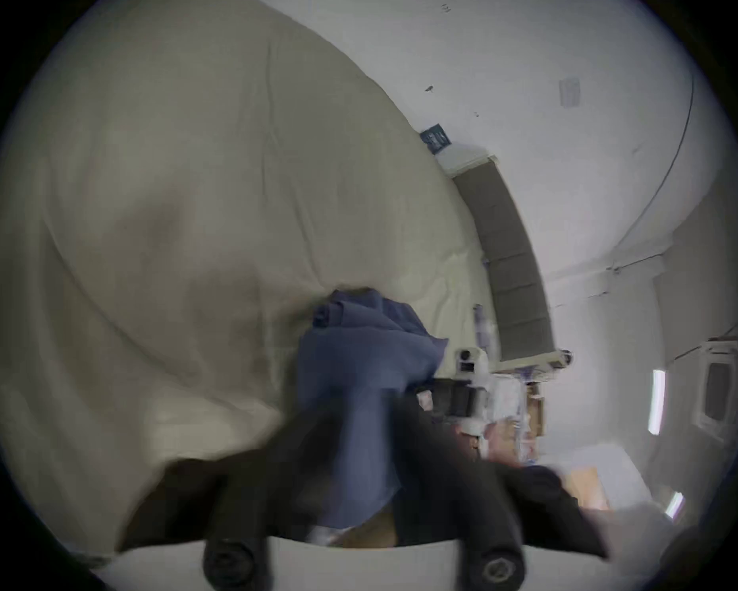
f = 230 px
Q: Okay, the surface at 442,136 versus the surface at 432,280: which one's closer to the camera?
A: the surface at 432,280
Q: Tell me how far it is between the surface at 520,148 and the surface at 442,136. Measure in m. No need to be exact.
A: approximately 0.56 m
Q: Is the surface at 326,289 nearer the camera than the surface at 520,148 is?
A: yes
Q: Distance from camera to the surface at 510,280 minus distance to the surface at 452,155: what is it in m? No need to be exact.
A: approximately -0.20 m
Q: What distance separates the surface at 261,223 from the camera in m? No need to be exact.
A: approximately 0.15 m
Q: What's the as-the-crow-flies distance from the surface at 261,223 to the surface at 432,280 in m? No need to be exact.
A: approximately 0.34 m
